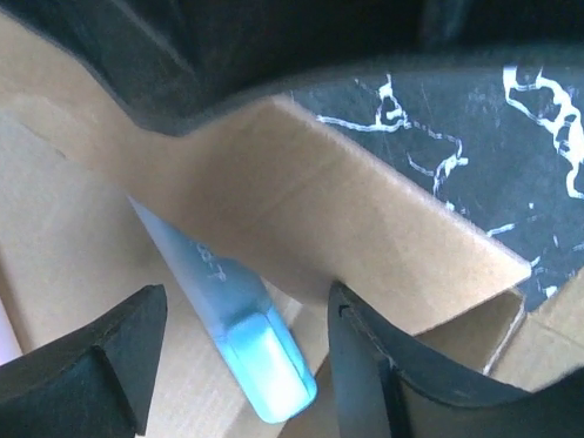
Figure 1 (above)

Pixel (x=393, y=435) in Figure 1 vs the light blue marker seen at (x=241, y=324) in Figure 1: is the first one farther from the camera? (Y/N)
N
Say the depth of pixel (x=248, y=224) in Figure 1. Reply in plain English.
The depth is 14.1 centimetres.
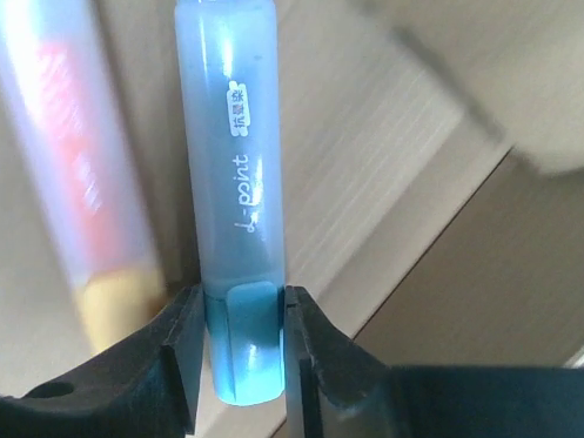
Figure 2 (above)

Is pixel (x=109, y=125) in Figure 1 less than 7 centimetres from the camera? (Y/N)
N
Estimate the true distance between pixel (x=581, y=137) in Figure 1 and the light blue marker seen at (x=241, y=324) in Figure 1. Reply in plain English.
That's roughly 15.6 centimetres.
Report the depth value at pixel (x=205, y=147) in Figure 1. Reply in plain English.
That's 12.4 centimetres.
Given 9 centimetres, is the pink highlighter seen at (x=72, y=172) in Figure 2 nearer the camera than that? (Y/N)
N
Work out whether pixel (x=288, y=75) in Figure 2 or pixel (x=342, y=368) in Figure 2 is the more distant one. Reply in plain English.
That would be pixel (x=288, y=75) in Figure 2.
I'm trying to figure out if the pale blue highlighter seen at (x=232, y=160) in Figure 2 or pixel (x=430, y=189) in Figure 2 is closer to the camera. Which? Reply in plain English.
The nearer one is the pale blue highlighter seen at (x=232, y=160) in Figure 2.
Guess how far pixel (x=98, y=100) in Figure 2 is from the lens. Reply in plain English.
Estimated at 11.6 centimetres.
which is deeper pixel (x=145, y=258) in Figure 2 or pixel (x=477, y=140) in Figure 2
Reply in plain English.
Pixel (x=477, y=140) in Figure 2 is farther.
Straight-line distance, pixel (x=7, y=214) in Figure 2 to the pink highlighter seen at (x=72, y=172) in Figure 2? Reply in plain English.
I'd say 2.7 centimetres.
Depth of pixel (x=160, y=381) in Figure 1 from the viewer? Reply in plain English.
It's roughly 17.4 centimetres from the lens.
